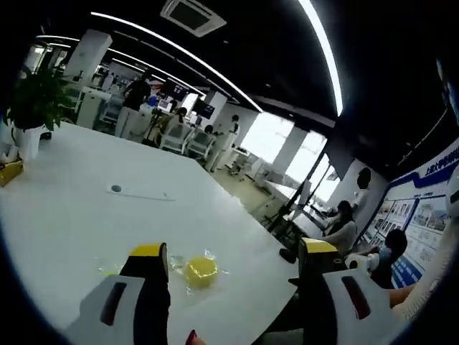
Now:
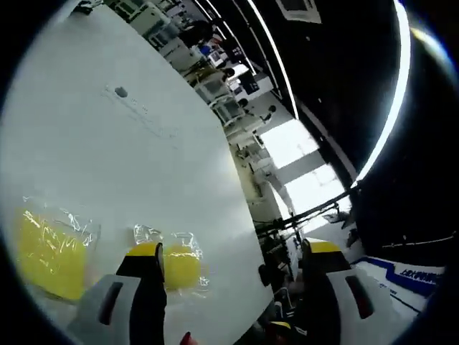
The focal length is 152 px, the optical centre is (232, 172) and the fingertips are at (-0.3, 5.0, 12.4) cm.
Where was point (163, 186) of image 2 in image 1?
[177, 231]
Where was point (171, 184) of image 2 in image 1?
[181, 227]
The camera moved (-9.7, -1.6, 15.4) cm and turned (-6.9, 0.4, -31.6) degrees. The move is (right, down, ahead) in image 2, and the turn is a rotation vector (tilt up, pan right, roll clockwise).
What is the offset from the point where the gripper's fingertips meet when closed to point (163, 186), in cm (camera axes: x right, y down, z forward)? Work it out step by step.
Match in image 1: (177, 231)
Lens distortion: too large to triangulate
Estimated depth ≈ 30.4 cm
Right of the camera ≈ -14.8 cm
Down from the camera ≈ 3.0 cm
From the fingertips = (right, down, depth) - fingertips = (-14.8, 3.0, 30.4) - (-0.3, 5.0, 12.4) = (-14.5, -2.0, 18.0) cm
Is that point where the fingertips would close? no
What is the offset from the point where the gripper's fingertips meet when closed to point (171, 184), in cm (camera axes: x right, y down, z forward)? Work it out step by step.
Match in image 1: (181, 227)
Lens distortion: too large to triangulate
Estimated depth ≈ 33.2 cm
Right of the camera ≈ -14.1 cm
Down from the camera ≈ 2.8 cm
From the fingertips = (right, down, depth) - fingertips = (-14.1, 2.8, 33.2) - (-0.3, 5.0, 12.4) = (-13.8, -2.2, 20.8) cm
Is that point where the fingertips would close? no
